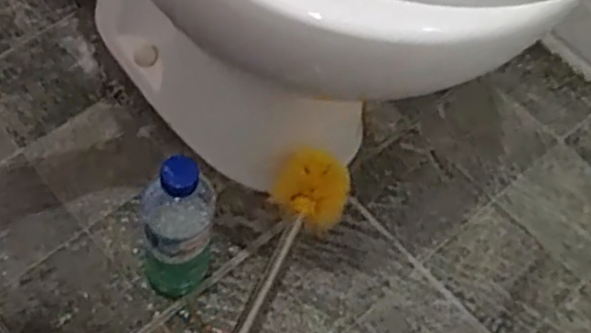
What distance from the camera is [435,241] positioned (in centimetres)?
80.1

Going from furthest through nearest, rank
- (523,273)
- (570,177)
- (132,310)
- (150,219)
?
(570,177) > (523,273) > (132,310) > (150,219)

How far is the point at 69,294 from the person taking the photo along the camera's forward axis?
2.275 feet

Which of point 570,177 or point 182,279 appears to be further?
point 570,177

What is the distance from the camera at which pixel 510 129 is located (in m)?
0.905

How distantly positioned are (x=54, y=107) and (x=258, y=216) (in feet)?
0.950

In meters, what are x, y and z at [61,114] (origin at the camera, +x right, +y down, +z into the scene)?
(-0.293, -0.064, 0.803)

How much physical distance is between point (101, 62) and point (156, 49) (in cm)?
8.8

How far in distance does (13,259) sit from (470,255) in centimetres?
52.0

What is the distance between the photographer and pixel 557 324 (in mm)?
776

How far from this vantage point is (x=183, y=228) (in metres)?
0.619

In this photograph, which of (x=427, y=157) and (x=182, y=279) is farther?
(x=427, y=157)

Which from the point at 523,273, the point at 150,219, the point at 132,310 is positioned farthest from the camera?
the point at 523,273

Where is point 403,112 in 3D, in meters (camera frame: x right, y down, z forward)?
(0.130, -0.065, 0.880)

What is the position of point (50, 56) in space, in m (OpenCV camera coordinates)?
(-0.319, -0.143, 0.838)

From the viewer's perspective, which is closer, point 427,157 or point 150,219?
point 150,219

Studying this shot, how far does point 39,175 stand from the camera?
2.484ft

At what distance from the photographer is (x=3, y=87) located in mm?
808

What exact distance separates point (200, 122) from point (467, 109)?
0.347 m

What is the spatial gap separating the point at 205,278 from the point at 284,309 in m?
0.093

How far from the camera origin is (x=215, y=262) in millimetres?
737

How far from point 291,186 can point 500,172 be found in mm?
300

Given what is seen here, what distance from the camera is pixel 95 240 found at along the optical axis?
2.390 ft
